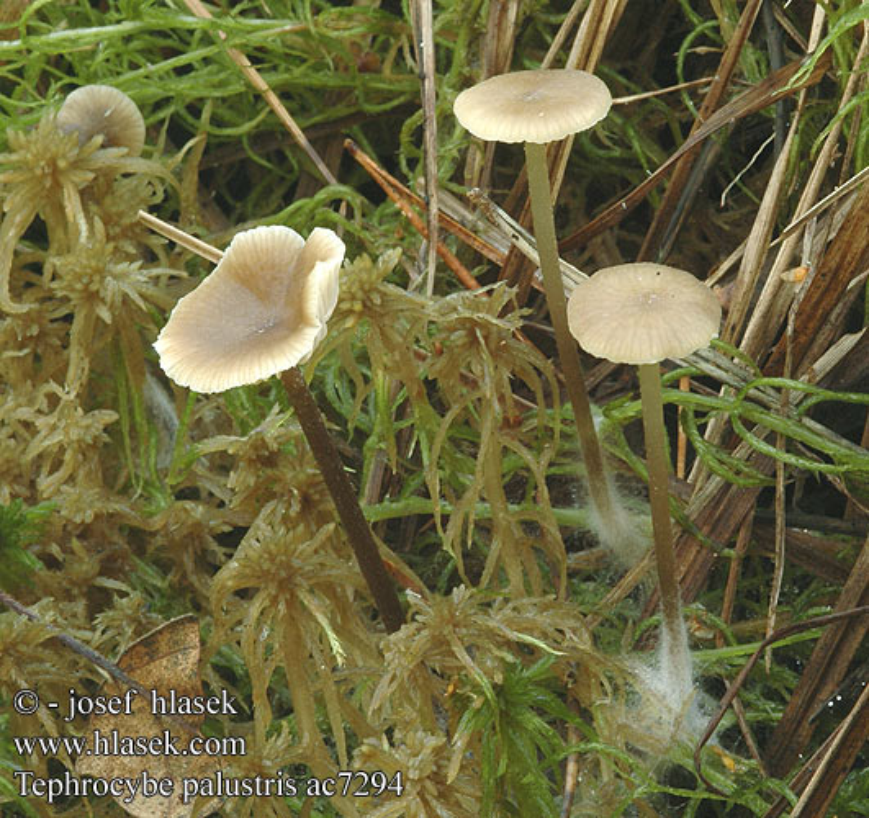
[INFO] the surface at (148, 504) depth estimate: 24.2 cm
[INFO] true distance the mushroom at (535, 128) to the dark mushroom stem at (562, 332): 3.3 cm
[INFO] the funnel-shaped mushroom cap at (254, 310)–the surface at (859, 144) distance: 8.3 cm
[INFO] the dark mushroom stem at (562, 332) z-depth: 21.2 cm
